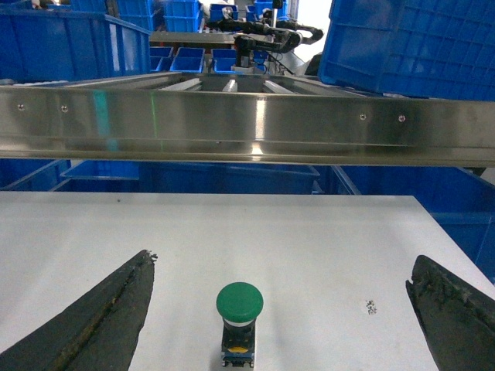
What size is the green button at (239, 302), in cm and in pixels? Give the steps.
Actual span ≈ 3.5 cm
Edges: (216, 302), (263, 302)
Span in pixels = 263 - 216 = 47 px
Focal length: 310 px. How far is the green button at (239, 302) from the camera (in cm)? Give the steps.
Distance = focal length * actual span / span in pixels = 310 * 3.5 / 47 = 23.1 cm
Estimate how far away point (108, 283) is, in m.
0.080
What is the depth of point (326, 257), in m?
0.394
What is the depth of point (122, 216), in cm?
45.1
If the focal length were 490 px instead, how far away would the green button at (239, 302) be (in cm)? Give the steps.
Distance = focal length * actual span / span in pixels = 490 * 3.5 / 47 = 36.5 cm
